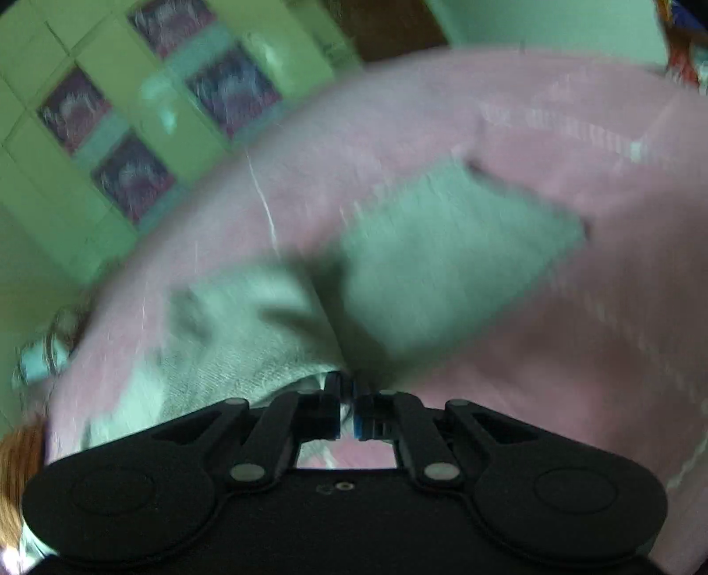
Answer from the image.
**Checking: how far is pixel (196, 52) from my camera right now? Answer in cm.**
About 126.3 cm

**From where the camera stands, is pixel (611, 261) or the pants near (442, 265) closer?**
Pixel (611, 261)

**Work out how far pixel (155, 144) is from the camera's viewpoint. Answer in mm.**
About 1466 mm

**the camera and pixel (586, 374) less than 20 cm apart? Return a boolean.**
True

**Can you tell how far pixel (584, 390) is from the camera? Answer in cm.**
About 10.8 cm

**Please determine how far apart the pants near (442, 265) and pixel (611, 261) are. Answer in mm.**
About 103 mm

